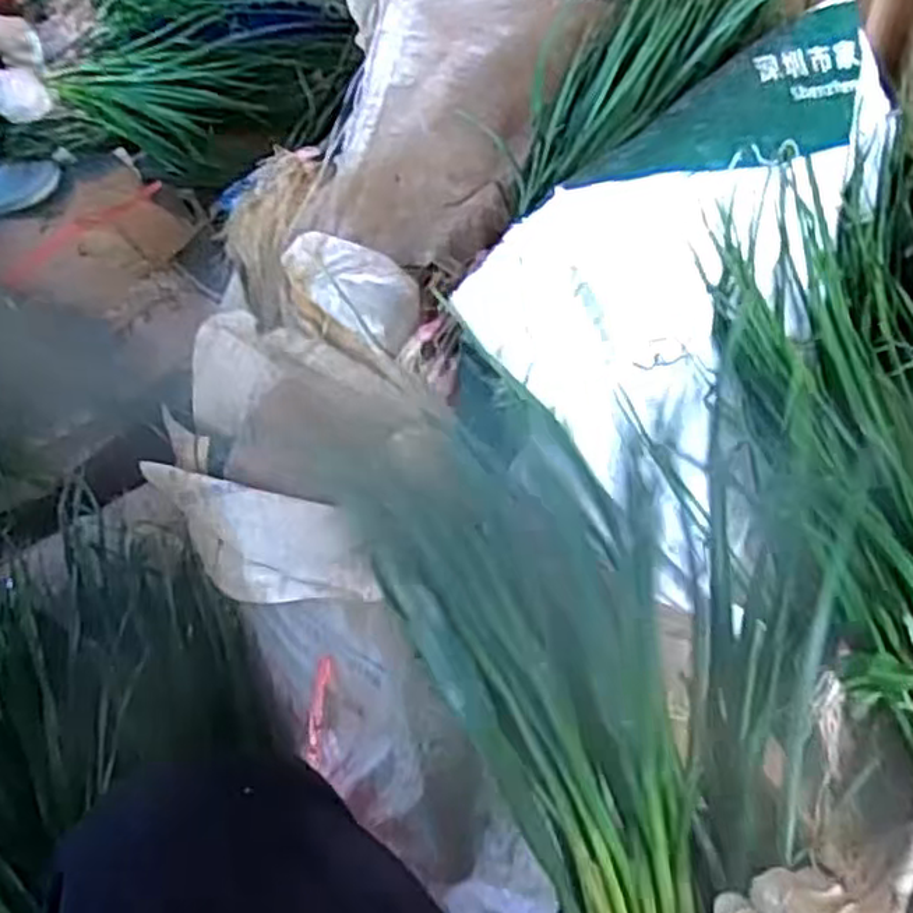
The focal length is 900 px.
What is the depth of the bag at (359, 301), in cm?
74.7
